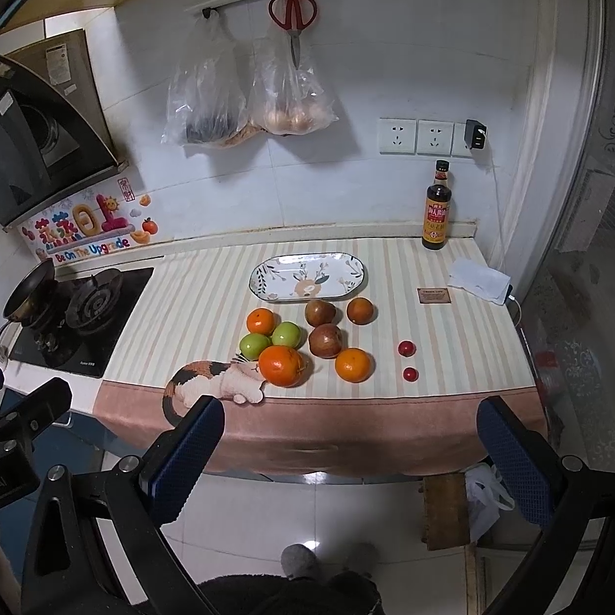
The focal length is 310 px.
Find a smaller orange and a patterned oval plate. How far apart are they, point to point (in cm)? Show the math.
Smaller orange: pixel (260, 321), depth ≈ 60.1 cm
Patterned oval plate: pixel (331, 275), depth ≈ 72.6 cm
Gap in the image plane ≈ 17.5 cm
Depth gap = 72.6 - 60.1 = 12.5 cm
Total distance = √(gap in the image plane² + depth gap²) = √(17.5² + 12.5²) = 21.5 cm
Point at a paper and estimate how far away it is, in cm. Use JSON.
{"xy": [476, 279], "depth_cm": 68.3}
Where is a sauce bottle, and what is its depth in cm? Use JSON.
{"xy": [438, 194], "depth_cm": 67.2}
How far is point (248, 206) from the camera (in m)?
0.758
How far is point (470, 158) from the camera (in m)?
0.649
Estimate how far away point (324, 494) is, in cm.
105.6
